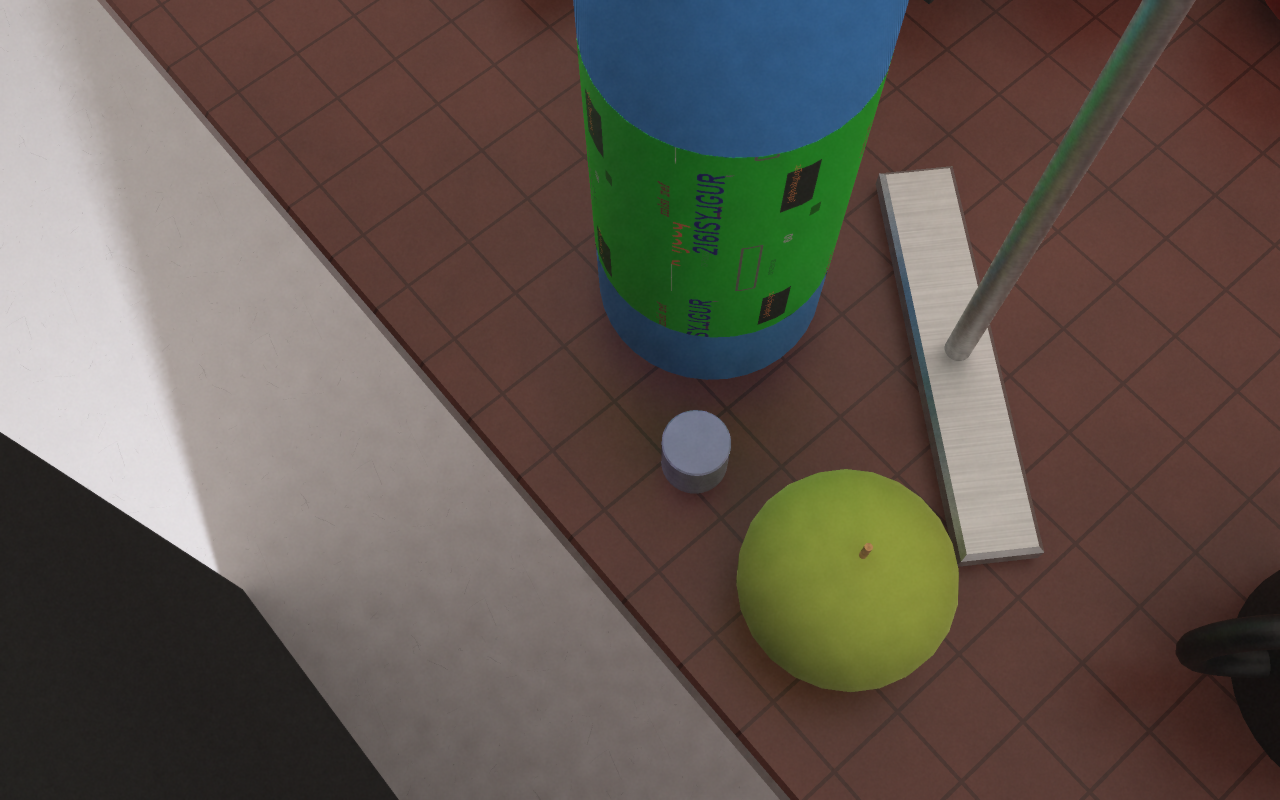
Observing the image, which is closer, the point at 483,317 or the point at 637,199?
the point at 637,199

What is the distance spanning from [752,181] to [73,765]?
0.368 m

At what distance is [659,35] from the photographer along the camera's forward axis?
0.272 metres

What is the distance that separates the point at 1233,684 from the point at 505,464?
27.0 cm

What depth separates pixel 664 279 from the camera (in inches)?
15.14

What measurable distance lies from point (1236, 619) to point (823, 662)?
0.399ft

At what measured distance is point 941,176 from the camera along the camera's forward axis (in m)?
0.472

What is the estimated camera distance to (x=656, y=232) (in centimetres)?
35.8

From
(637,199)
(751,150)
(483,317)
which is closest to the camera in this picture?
(751,150)

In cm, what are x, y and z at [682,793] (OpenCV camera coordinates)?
(4.2, 38.7, 116.1)

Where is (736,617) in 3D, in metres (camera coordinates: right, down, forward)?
(0.034, 0.078, 0.421)

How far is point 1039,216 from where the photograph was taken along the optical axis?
1.128ft

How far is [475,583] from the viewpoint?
1.238 metres

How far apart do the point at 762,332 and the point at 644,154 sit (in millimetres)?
116

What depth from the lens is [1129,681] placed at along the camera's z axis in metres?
0.412

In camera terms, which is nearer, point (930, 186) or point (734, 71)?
point (734, 71)

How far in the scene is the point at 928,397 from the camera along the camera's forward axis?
0.439 meters

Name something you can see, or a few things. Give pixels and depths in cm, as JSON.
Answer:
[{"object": "cylinder", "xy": [695, 451], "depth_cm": 41.9}]
